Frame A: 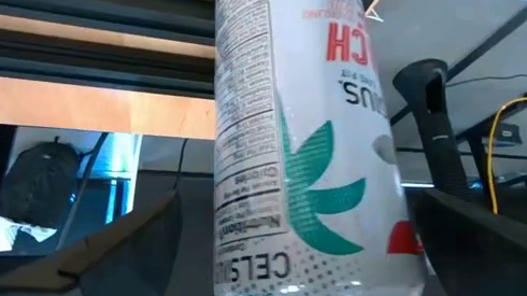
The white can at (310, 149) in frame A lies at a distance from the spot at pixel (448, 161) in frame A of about 5.5 feet.
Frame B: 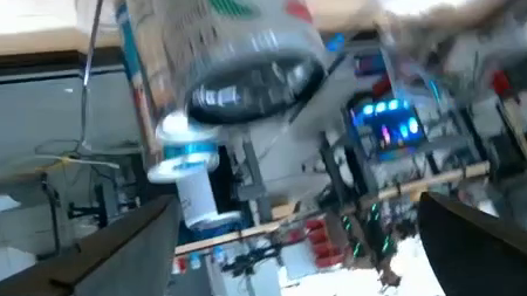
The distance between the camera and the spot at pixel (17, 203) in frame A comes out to 7.4 feet.
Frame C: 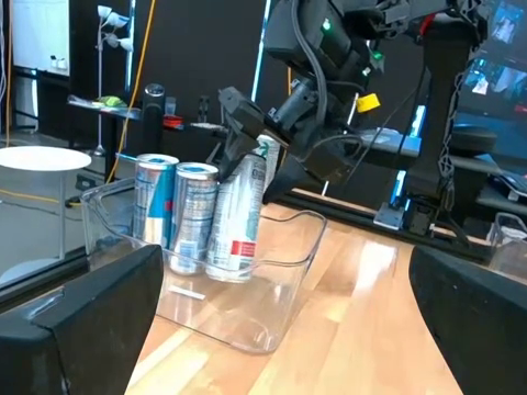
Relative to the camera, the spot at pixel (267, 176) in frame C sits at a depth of 1.3 feet.
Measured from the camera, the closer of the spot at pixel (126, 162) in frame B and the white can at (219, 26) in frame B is the white can at (219, 26) in frame B.
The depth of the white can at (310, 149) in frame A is 0.3 feet.
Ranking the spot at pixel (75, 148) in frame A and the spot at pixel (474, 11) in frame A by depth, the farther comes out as the spot at pixel (75, 148) in frame A.
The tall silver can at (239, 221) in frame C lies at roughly 1.3 feet from the camera.
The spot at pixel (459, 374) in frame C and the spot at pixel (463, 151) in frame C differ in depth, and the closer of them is the spot at pixel (459, 374) in frame C.
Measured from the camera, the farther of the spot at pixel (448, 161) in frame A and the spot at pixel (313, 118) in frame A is the spot at pixel (448, 161) in frame A.
